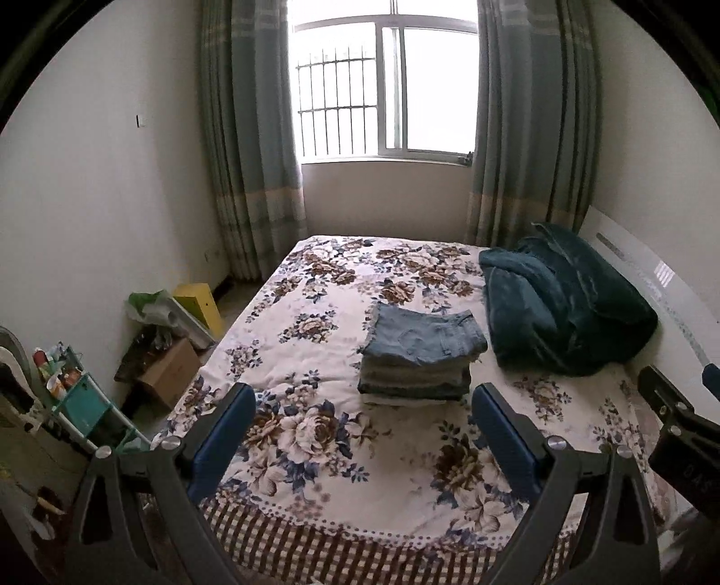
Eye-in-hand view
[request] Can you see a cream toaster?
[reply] no
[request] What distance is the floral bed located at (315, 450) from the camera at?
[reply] 0.68 m
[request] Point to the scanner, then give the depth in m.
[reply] I don't see the scanner anywhere in the frame.
